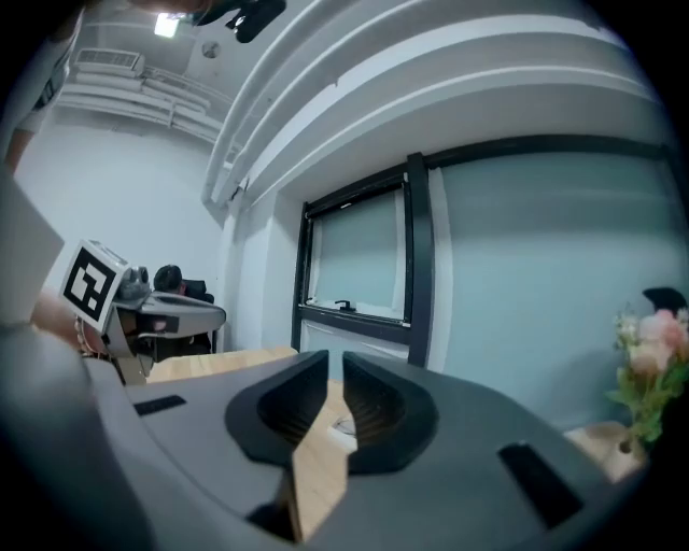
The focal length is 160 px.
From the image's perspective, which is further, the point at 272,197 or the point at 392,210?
the point at 272,197

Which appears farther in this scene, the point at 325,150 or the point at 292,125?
the point at 292,125

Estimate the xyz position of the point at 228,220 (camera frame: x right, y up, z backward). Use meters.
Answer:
(-1.085, 0.529, -1.406)

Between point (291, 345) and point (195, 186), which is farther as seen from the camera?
point (195, 186)

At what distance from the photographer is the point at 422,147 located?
2.152 ft

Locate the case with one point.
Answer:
[343, 425]

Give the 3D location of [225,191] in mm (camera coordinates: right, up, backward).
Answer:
(-1126, 826, -1345)

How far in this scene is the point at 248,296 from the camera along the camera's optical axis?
1.267 metres

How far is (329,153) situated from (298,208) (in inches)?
23.43

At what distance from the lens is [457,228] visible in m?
0.638

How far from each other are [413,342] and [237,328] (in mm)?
1600

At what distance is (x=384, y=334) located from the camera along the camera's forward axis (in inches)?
29.44

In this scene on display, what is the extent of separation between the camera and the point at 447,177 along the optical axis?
2.204ft

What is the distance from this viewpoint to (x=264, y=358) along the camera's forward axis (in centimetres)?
63.2

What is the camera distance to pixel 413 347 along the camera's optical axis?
61.5cm

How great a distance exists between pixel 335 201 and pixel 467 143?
34.02 inches

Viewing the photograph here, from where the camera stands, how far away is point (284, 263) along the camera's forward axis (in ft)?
3.894

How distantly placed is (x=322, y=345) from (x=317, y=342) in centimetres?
5.9
